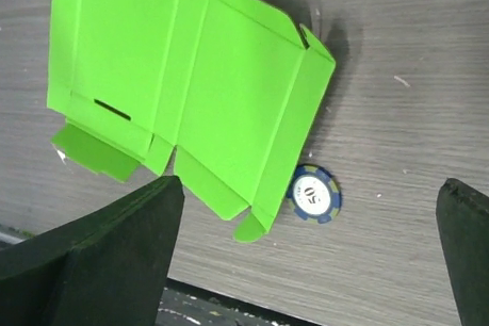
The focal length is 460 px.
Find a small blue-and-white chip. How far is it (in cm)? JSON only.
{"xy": [313, 194], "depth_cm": 29.3}
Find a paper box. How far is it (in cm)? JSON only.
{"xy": [178, 63], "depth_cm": 31.8}
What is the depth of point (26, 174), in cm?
46.6
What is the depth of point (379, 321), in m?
0.299
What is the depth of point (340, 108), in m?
0.270
